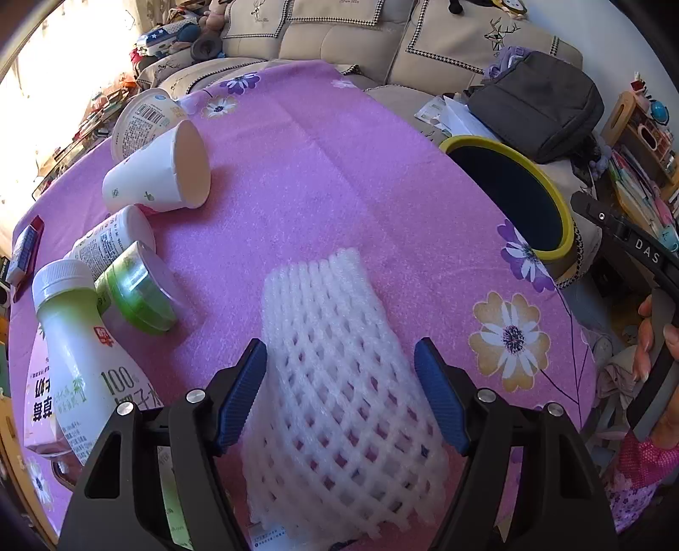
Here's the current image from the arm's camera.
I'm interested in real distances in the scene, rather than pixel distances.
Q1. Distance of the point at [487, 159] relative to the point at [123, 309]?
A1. Approximately 48.6 centimeters.

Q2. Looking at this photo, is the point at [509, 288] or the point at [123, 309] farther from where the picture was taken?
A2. The farther one is the point at [509, 288].

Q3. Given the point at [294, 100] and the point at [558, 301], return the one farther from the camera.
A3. Farther: the point at [294, 100]

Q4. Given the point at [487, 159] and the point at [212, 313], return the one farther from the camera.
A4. The point at [487, 159] sits farther back.

